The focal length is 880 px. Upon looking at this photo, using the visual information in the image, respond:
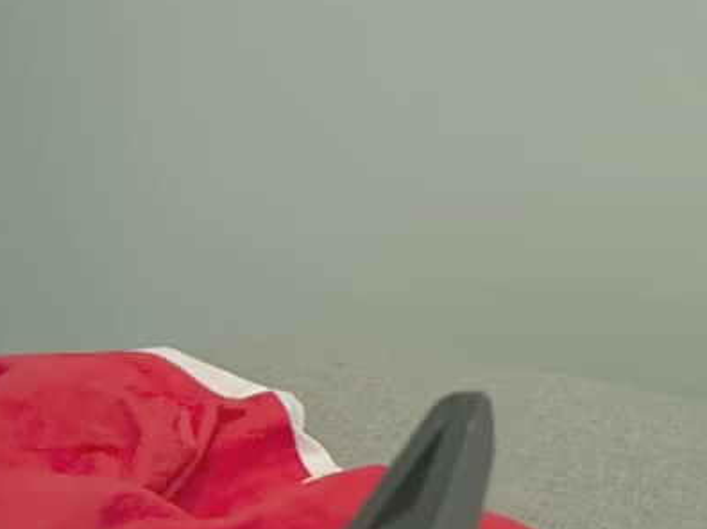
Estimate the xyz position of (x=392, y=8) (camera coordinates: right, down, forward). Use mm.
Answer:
(35, -205, 755)

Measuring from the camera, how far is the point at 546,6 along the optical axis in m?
0.706

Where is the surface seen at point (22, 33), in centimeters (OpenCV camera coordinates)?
(-26.8, -19.3, 89.0)

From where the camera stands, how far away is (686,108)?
683mm

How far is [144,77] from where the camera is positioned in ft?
2.821

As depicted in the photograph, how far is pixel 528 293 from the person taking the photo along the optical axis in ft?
2.578

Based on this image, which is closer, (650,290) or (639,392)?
(639,392)

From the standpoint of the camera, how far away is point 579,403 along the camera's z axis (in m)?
0.448

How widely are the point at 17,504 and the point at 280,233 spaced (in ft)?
1.927

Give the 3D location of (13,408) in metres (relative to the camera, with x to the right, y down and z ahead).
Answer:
(-0.116, 0.053, 0.357)

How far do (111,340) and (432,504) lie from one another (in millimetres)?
915

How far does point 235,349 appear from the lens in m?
0.530

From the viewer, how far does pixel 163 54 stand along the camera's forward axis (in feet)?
2.776

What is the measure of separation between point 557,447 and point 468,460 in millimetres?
317

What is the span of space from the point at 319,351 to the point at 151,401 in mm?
131

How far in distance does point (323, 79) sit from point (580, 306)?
0.288m

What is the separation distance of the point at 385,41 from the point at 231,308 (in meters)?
0.298

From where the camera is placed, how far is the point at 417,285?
0.825 metres

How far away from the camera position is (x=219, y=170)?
86.3cm
